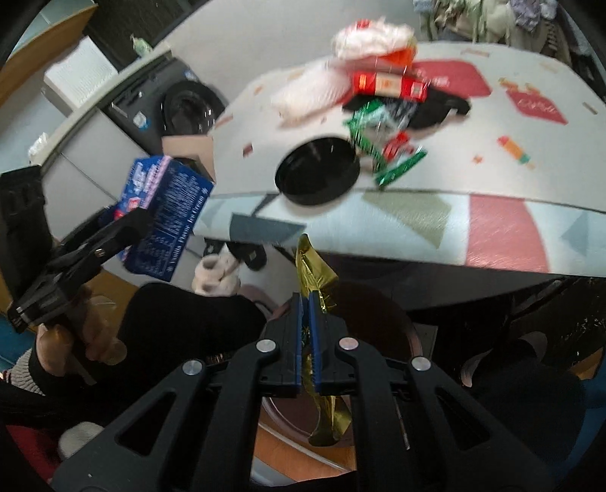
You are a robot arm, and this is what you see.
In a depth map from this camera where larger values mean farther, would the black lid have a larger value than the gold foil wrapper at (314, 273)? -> yes
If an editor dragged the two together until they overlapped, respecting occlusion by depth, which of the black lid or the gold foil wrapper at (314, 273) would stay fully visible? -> the gold foil wrapper
